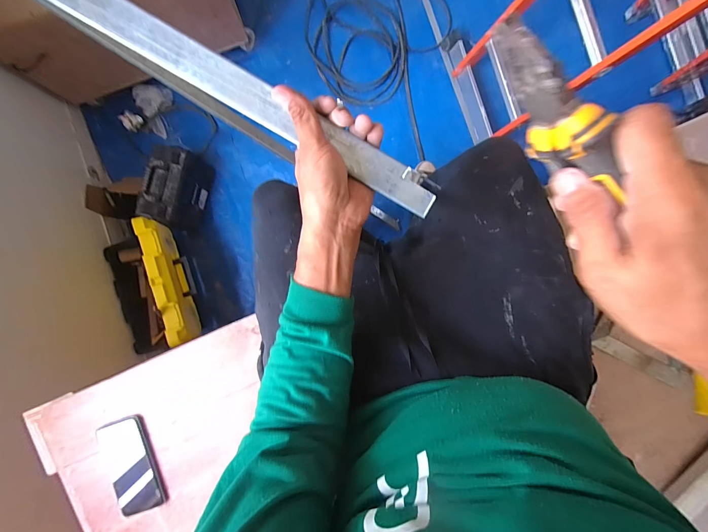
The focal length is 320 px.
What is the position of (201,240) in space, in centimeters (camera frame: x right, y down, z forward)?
(-58.1, -9.6, 120.3)

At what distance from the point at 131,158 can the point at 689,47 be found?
194.7 centimetres

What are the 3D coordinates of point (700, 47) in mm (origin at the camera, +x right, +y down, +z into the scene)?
(1122, -706, 1021)

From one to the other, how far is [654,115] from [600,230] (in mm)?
61

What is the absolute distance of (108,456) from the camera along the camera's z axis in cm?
51.9

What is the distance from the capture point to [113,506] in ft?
1.728

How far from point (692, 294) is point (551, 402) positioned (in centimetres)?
18.1

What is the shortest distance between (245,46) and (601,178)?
1.331m

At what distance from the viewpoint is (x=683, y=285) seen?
0.159 m

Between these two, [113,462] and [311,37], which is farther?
[311,37]

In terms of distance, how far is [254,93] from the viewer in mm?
316

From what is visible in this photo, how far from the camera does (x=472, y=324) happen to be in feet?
1.333

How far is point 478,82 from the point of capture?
1151 millimetres

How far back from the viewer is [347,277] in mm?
335

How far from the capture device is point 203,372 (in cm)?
54.3

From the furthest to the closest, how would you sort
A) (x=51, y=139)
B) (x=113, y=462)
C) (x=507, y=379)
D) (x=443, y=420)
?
(x=51, y=139) → (x=113, y=462) → (x=507, y=379) → (x=443, y=420)

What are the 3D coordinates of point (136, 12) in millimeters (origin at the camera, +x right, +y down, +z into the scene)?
(-208, -242, 301)

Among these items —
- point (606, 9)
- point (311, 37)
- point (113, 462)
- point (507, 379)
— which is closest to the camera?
point (507, 379)

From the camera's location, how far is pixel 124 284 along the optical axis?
1088mm

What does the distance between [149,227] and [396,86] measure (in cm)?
98.5

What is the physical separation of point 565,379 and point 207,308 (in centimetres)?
116.5

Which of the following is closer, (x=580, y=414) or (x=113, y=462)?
(x=580, y=414)

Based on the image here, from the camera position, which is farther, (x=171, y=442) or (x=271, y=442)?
(x=171, y=442)
